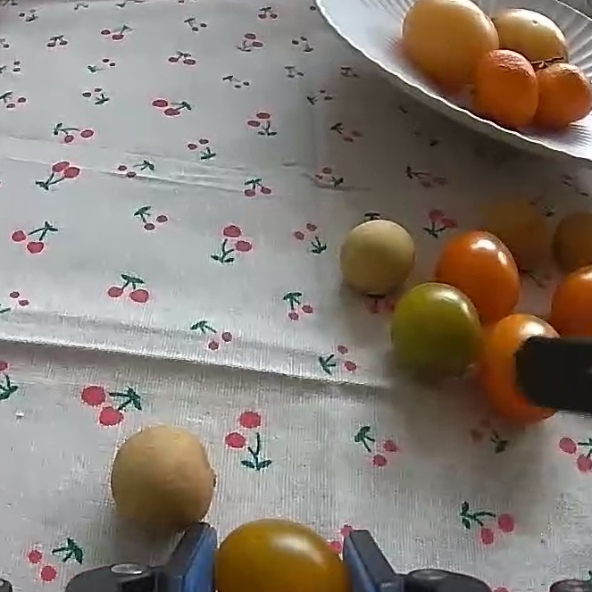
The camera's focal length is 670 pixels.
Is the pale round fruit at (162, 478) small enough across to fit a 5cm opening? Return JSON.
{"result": true}
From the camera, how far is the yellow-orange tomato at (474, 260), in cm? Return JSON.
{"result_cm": 21.5}
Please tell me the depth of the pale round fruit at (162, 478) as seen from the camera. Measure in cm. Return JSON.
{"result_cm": 15.8}
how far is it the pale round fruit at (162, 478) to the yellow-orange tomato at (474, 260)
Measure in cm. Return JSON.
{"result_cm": 12.8}
